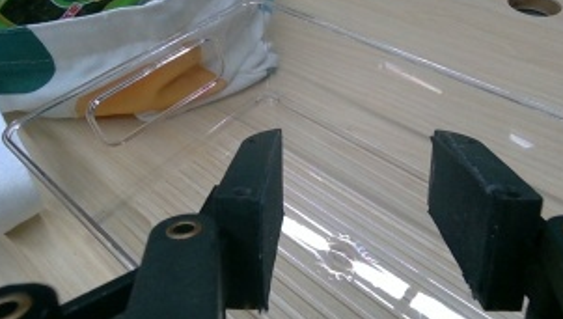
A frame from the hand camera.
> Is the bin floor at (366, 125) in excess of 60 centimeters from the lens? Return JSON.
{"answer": false}
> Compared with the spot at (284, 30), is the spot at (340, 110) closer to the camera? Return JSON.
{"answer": true}
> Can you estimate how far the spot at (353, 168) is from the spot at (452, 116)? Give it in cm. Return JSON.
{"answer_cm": 8.6}
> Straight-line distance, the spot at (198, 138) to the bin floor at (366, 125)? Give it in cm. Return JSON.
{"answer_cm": 11.6}
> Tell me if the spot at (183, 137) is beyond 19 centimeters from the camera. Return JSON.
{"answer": true}
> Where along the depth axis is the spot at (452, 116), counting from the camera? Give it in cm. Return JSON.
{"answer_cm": 27.3}
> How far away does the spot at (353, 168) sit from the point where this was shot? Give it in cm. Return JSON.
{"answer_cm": 25.1}
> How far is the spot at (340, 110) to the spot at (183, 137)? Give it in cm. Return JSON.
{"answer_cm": 11.1}
